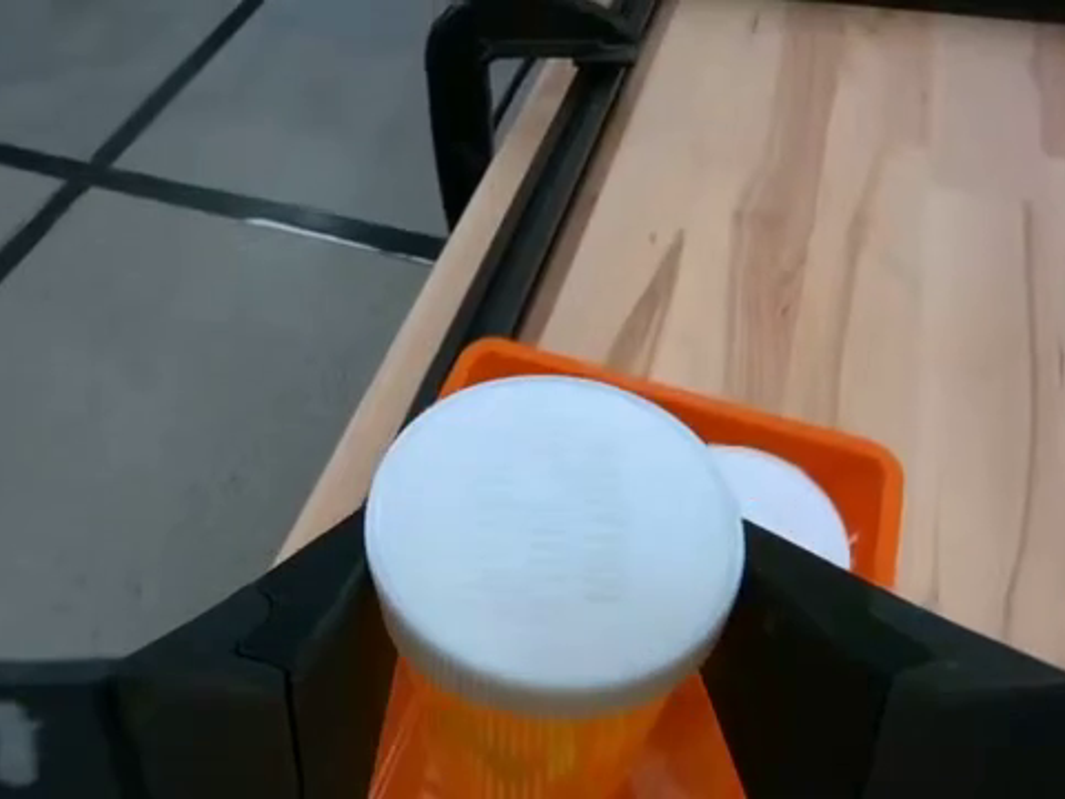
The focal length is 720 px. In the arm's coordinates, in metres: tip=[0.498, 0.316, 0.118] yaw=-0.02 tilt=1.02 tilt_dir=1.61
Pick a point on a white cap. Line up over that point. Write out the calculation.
White cap: pixel (553, 529)
Where the gripper would land: (548, 534)
Offset right in the image ≈ 0.000 m
Offset up in the image ≈ -0.015 m
Image right, in the arm's axes = (cos(yaw), sin(yaw)) = (cos(-0.02), sin(-0.02)) = (1.000, -0.020)
Image up, in the arm's axes = (-sin(yaw), cos(yaw)) = (0.020, 1.000)
Move = offset right × image right + offset up × image up = 0.000 × (1.000, -0.020) + (-0.015) × (0.020, 1.000) = (0.000, -0.015) m
Target = tip + move = (0.498, 0.316) + (0.000, -0.015) = (0.498, 0.301) m
Distance to move = √(0.000² + (-0.015)²) = 0.015 m
Lined up to begin with (within 0.02 m)? 0.015 < 0.02, so yes
